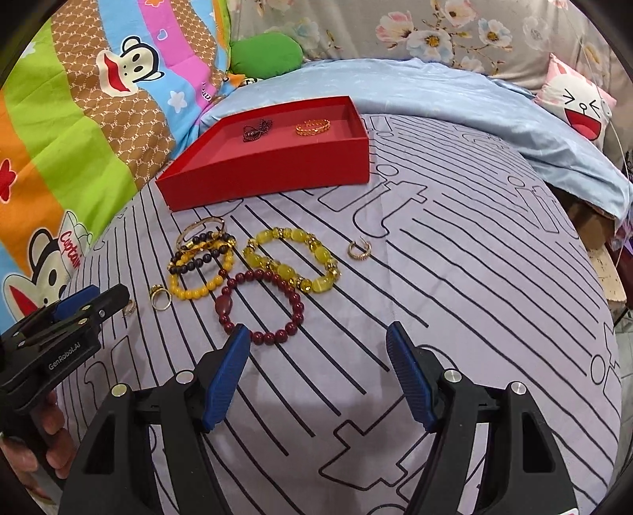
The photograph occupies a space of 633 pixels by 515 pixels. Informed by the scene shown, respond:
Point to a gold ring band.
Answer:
(312, 126)

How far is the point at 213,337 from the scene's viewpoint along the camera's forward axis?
6.12 inches

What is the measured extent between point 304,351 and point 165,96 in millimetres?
590

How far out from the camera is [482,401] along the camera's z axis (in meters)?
0.060

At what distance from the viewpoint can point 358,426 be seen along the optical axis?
0.108m

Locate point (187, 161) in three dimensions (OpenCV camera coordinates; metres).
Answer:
(-0.183, -0.148, 0.287)

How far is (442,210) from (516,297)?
10.2 centimetres

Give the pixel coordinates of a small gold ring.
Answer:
[160, 297]

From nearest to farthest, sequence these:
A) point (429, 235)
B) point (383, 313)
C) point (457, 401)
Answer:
point (457, 401), point (383, 313), point (429, 235)

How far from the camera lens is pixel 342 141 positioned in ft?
0.653

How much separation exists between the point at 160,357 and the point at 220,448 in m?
0.083

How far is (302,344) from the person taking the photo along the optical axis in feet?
0.476

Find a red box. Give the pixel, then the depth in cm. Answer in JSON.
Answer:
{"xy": [276, 170], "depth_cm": 22.4}

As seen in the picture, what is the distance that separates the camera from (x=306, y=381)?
129 mm

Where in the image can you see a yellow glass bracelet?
(290, 260)

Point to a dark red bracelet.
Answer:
[260, 305]

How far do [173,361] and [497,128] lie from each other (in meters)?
0.593

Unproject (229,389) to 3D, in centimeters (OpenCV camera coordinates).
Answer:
(-3.5, 4.8, 8.4)

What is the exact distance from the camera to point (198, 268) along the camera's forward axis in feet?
0.650

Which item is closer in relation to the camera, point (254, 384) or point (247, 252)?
point (254, 384)

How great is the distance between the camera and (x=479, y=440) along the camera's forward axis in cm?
8.8

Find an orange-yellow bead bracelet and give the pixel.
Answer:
(199, 277)

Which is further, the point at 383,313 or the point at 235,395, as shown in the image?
the point at 383,313
